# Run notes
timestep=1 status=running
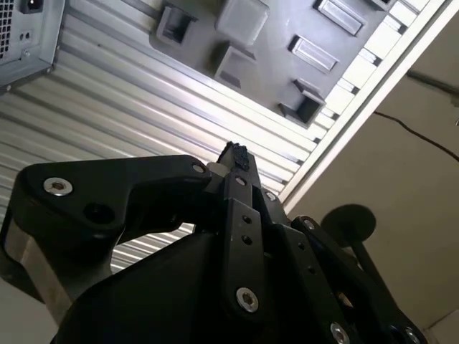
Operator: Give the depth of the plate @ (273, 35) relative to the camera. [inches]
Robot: Maybe 12.3 inches.
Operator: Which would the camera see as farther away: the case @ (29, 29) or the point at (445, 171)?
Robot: That's the point at (445, 171).
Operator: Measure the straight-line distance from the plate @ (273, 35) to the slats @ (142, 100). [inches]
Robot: My estimate is 6.8 inches.
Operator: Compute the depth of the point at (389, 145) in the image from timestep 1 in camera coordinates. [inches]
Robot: Maybe 51.6 inches.
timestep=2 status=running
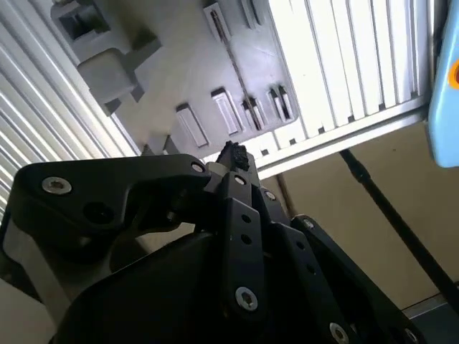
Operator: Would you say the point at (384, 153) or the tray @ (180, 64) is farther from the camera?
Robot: I think the point at (384, 153).
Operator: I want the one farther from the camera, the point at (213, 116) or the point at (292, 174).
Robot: Farther: the point at (292, 174)
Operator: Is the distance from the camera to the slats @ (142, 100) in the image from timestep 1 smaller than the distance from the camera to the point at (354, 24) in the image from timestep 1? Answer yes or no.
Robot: No.
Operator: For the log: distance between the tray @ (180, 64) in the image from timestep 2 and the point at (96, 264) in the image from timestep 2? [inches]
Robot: approx 11.3 inches
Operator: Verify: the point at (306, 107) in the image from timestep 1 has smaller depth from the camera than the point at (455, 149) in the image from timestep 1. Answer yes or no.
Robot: Yes.
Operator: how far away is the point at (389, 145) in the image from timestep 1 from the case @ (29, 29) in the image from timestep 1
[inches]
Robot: It comes to 55.1 inches.
